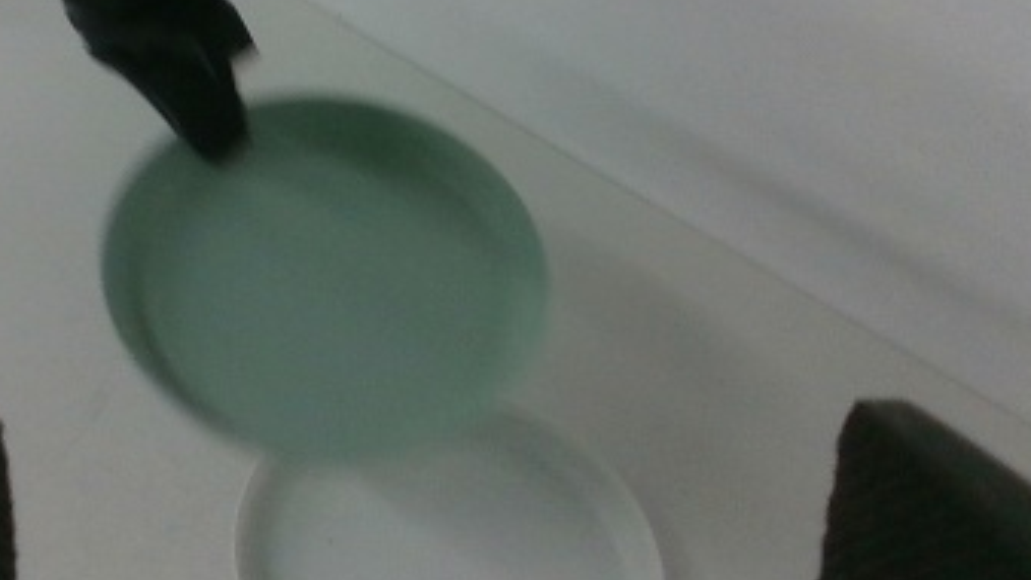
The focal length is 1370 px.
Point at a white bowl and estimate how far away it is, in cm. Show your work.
Pixel: (449, 557)
Endpoints: (239, 541), (654, 541)
Size in pixels = 654 - 239 = 415 px
Physical size ≈ 17.8 cm
Depth = focal length * physical size / size in pixels = 1370 * 17.8 / 415 = 58.8 cm
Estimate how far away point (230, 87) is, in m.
0.56
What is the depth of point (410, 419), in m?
0.53
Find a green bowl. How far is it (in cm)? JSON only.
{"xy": [337, 279], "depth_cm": 56.8}
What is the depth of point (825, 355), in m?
0.71
